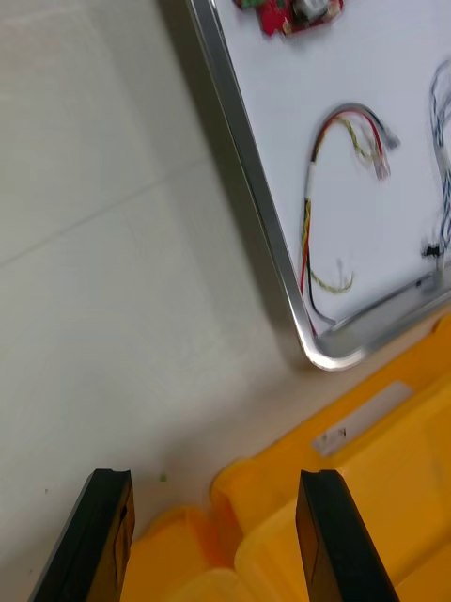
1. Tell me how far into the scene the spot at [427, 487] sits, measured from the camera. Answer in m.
Somewhere near 0.416 m.
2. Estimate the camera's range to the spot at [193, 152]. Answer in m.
The spot at [193, 152] sits about 0.225 m away.
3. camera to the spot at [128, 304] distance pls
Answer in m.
It's about 0.235 m away.
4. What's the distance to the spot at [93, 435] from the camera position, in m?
It's 0.245 m away.
